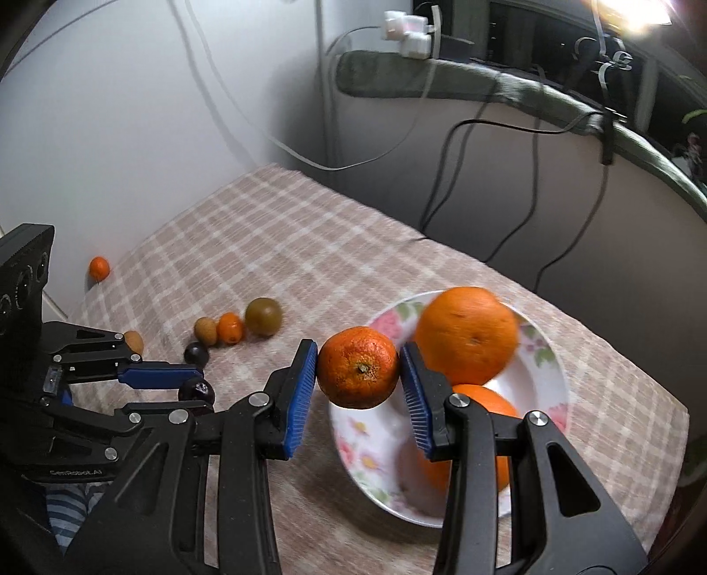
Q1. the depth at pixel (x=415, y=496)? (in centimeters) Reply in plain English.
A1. Relative to the camera, pixel (x=415, y=496) sits at a depth of 12.3 centimeters.

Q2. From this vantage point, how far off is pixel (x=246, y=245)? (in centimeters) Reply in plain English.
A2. The distance from the camera to pixel (x=246, y=245) is 30.9 centimeters.

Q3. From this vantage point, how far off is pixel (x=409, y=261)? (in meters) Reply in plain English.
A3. From the viewpoint of this photo, pixel (x=409, y=261) is 0.285 meters away.

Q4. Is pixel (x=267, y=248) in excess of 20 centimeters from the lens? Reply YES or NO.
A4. YES

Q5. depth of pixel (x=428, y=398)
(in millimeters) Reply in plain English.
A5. From the viewpoint of this photo, pixel (x=428, y=398) is 81 millimeters away.

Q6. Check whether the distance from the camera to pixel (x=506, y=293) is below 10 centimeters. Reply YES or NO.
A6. NO

